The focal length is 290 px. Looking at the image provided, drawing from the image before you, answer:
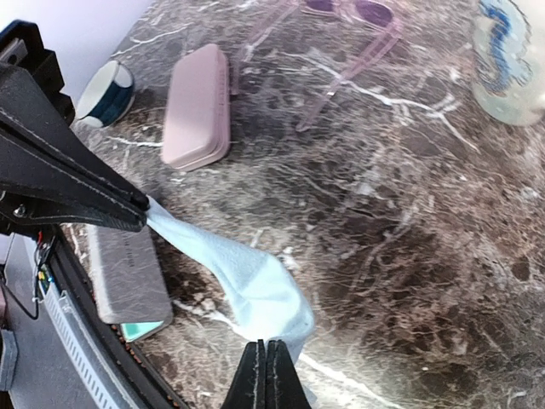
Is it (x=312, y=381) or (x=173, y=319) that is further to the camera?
(x=173, y=319)

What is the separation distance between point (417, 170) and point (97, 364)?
407mm

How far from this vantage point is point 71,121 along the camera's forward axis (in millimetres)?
140

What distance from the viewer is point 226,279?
4.47 inches

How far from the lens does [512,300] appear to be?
0.14 m

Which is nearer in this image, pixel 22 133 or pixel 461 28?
pixel 22 133

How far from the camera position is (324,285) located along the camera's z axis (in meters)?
0.21

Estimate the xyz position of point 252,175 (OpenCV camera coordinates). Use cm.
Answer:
(-1.1, -2.8, 26.8)

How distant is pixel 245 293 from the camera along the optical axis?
0.366ft

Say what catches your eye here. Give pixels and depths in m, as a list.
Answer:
- pink case (197, 106): 0.290 m
- red-pink sunglasses (351, 13): 0.277 m
- light blue cloth (256, 289): 0.111 m

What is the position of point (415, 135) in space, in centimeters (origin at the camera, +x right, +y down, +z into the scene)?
(12.1, -5.6, 20.7)

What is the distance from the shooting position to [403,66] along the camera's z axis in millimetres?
229

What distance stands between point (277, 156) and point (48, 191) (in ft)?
0.67

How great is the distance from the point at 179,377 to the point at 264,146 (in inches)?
9.31

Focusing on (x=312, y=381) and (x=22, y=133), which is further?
(x=312, y=381)

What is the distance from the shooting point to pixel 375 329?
18.0cm

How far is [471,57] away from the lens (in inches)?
7.80
